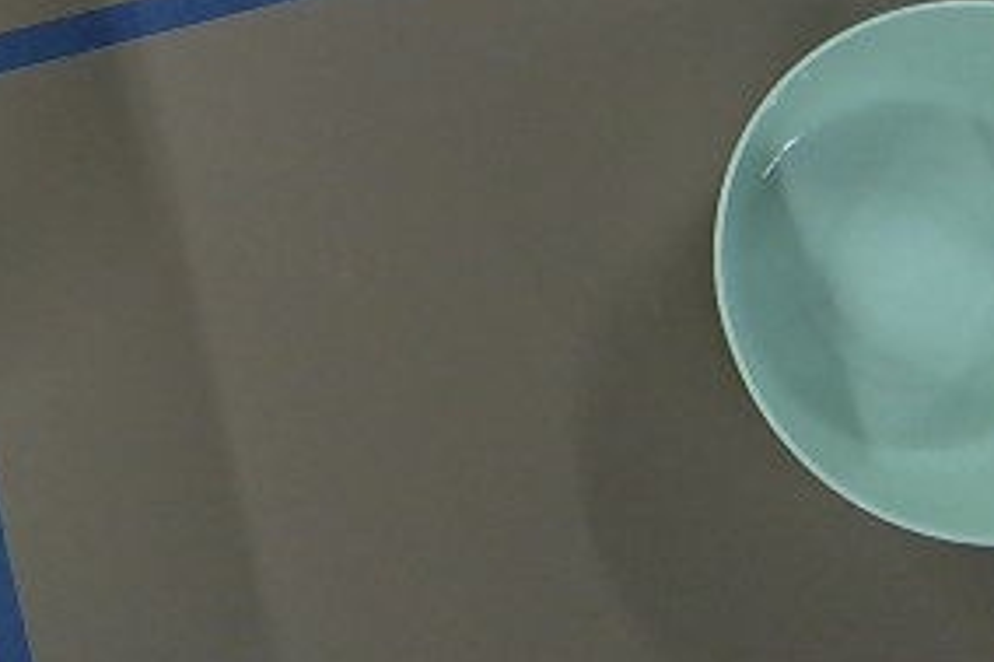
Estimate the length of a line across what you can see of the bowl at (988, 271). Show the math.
Actual size ≈ 12.0 cm
Edges: (988, 1), (988, 548)
Size in pixels = 548 - 1 = 547 px
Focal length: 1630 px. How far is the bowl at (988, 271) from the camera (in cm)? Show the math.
Depth = focal length * actual size / size in pixels = 1630 * 12.0 / 547 = 35.8 cm
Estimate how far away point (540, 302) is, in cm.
40.0
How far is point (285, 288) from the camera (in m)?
0.401
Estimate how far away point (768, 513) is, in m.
0.392
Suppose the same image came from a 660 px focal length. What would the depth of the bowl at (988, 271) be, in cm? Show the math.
Depth = focal length * actual size / size in pixels = 660 * 12.0 / 547 = 14.5 cm
